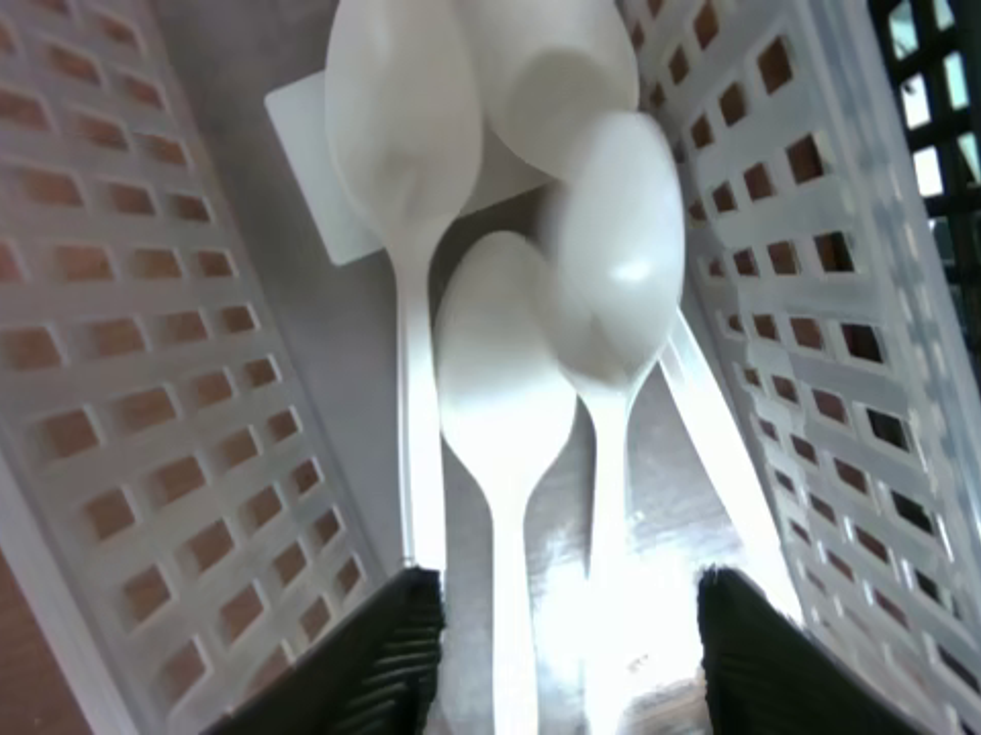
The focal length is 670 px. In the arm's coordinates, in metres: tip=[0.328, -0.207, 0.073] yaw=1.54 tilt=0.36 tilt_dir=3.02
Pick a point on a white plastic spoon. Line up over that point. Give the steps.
White plastic spoon: pixel (401, 84)
Where the gripper would land: (549, 470)
Error right in the image: about -0.034 m
Error up in the image: about 0.091 m
Image right, in the arm's axes = (cos(yaw), sin(yaw)) = (cos(1.54), sin(1.54)) = (0.031, 1.000)
Image up, in the arm's axes = (-sin(yaw), cos(yaw)) = (-1.000, 0.031)
Move = error right * image right + error up * image up = -0.034 * (0.031, 1.000) + 0.091 * (-1.000, 0.031) = (-0.092, -0.031) m
Target = tip + move = (0.328, -0.207) + (-0.092, -0.031) = (0.236, -0.238) m
Length of the move = sqrt((-0.092)^2 + (-0.031)^2) = 0.097 m
Lined up before moving (within 0.02 m)? 0.097 >= 0.02, so no
